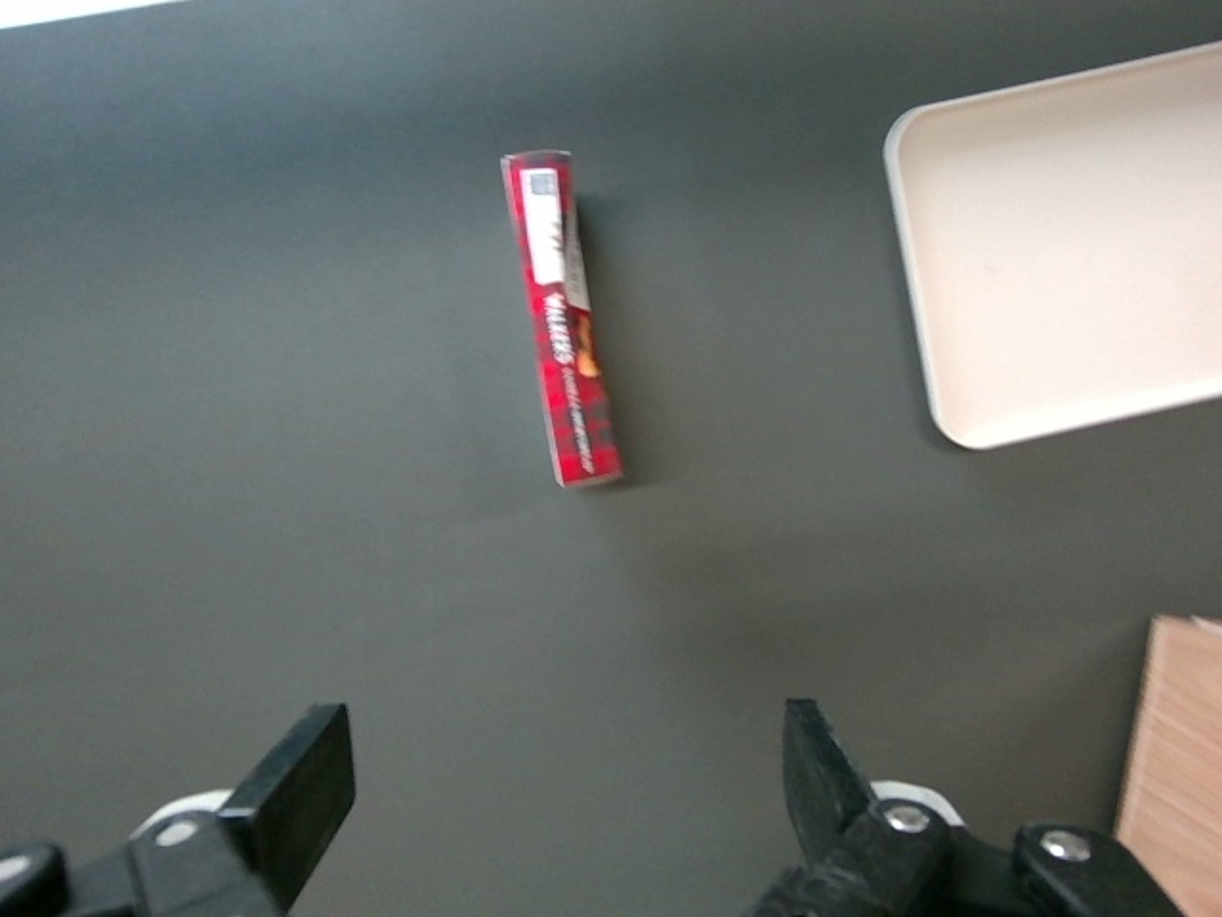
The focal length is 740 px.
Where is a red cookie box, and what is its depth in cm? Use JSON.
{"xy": [564, 321], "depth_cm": 49.5}
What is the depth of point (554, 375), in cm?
50.5
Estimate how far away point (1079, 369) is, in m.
0.59
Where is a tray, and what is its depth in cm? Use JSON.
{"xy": [955, 365], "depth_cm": 58.2}
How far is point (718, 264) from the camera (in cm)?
57.1
